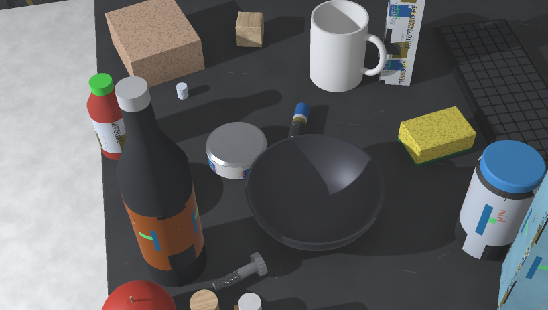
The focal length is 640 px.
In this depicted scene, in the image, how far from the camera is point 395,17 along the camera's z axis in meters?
0.913

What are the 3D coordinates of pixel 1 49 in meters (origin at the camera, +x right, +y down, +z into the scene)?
(-0.917, -0.357, 2.160)

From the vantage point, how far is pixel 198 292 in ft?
2.361

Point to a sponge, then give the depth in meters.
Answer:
[436,136], 0.889 meters

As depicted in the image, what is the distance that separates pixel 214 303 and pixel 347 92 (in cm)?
43.2

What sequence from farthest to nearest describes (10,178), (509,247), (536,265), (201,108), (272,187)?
(10,178) > (201,108) > (272,187) > (509,247) > (536,265)

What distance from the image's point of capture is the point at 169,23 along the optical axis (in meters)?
1.026

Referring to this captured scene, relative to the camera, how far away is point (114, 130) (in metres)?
0.879

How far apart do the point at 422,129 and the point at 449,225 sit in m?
0.143

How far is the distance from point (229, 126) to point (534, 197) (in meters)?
0.420

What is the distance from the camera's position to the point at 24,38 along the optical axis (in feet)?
7.200

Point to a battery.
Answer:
(299, 120)

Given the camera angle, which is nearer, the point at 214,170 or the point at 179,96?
the point at 214,170

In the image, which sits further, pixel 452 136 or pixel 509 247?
pixel 452 136

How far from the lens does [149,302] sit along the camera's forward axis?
0.693 metres

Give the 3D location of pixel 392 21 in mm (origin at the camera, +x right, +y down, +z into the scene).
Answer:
(169, -192, 919)

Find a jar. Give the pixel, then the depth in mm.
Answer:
(498, 199), 706 mm

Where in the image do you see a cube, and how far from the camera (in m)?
(250,29), 1.050 m

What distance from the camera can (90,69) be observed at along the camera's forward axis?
6.829ft

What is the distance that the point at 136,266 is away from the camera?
31.85 inches

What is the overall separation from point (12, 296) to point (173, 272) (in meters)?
0.966
